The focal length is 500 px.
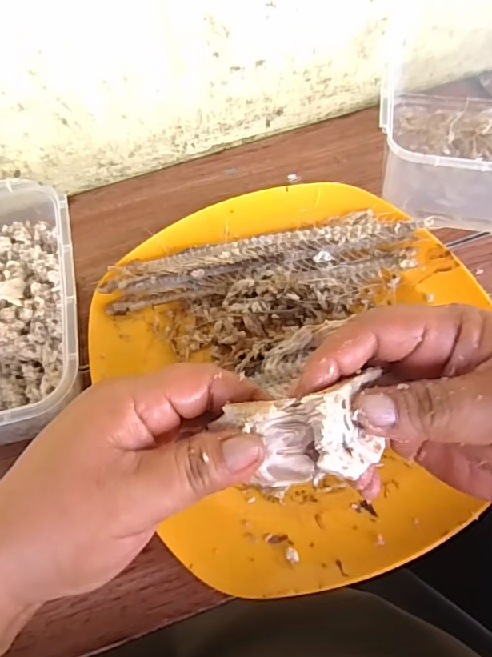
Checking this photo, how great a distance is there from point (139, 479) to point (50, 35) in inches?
10.53

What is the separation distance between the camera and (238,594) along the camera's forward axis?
26.0 centimetres

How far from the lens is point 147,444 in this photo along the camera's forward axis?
211 mm

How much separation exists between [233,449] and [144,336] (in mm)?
148

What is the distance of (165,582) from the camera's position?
0.28m

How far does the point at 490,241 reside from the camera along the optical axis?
37.6 centimetres

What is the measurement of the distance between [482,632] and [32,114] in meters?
0.51

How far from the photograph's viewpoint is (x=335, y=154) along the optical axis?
1.373 ft

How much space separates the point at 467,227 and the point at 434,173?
4.8cm

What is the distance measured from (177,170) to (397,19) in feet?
0.67

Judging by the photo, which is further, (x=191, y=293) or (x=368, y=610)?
(x=368, y=610)

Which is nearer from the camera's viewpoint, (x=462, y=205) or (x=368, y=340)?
(x=368, y=340)

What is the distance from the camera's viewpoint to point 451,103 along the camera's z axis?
1.377 feet

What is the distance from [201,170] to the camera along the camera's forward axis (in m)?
0.41

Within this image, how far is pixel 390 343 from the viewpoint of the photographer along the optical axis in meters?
0.22

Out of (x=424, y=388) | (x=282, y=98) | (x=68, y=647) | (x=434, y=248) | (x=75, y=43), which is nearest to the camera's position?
(x=424, y=388)

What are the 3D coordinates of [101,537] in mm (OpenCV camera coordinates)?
(-53, 76, 186)

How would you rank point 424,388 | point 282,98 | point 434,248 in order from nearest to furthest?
point 424,388, point 434,248, point 282,98

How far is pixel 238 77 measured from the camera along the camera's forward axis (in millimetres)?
370

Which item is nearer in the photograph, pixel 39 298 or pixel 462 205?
pixel 39 298

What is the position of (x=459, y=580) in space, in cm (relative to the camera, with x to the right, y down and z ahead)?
(21.9, 25.9, 56.1)

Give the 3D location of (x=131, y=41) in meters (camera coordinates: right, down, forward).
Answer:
(-0.075, -0.188, 0.313)

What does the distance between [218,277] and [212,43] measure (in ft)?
0.53
